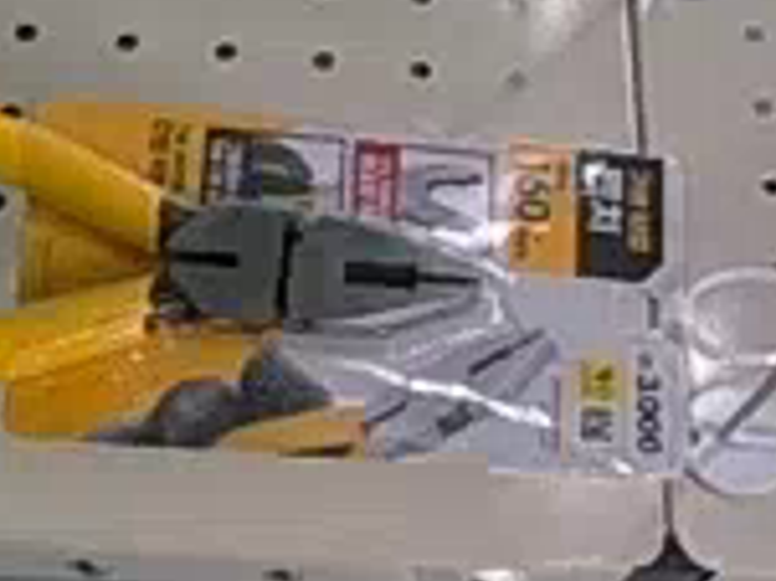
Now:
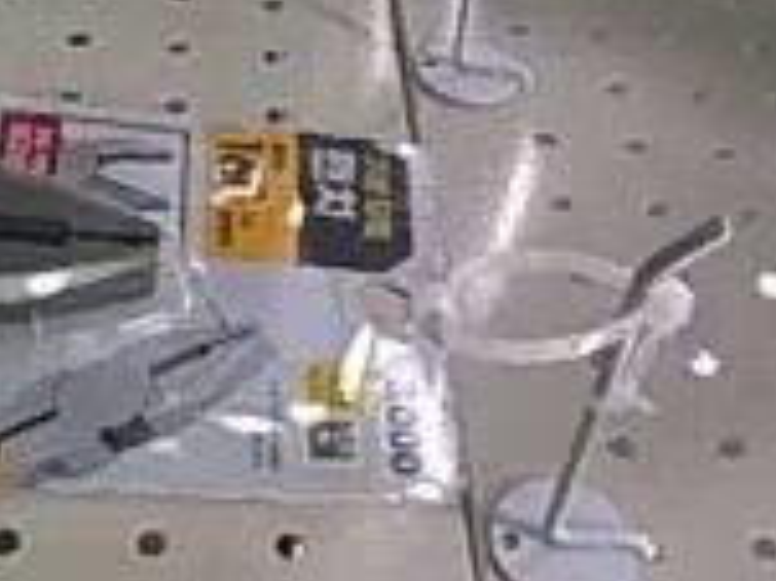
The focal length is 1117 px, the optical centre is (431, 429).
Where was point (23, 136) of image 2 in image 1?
[371, 166]
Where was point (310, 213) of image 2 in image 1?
[586, 228]
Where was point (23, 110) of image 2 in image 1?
[371, 142]
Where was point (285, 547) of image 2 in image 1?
hidden
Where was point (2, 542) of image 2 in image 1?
hidden
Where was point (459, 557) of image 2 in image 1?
hidden
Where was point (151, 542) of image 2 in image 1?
hidden
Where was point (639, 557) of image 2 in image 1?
out of view
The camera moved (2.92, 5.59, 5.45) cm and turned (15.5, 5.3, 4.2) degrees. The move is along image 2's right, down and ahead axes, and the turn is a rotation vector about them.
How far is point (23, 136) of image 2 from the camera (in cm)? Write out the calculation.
In image 1: (371, 166)
Lens distortion: small
Without the rotation = (371, 166) rotated by (-15.5, -5.3, -4.2) degrees = (261, 481)
Shift in y = 481 - 136 = 345 px
Pixels from centre = 481 - 429 = 52 px
Depth = (focal length * move down - pixels from centre * move ahead) / shift = (1117 * 5.59 - 52 * 5.45) / 345 = (6244.03 - 283.4) / 345 = 5960.63 / 345 = 17.3 cm
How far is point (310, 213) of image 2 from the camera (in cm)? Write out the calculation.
In image 1: (586, 228)
Lens distortion: small
Without the rotation = (586, 228) rotated by (-15.5, -5.3, -4.2) degrees = (476, 526)
Shift in y = 526 - 213 = 313 px
Pixels from centre = 526 - 429 = 97 px
Depth = (focal length * move down - pixels from centre * move ahead) / shift = (1117 * 5.59 - 97 * 5.45) / 313 = (6244.03 - 528.65) / 313 = 5715.38 / 313 = 18.3 cm
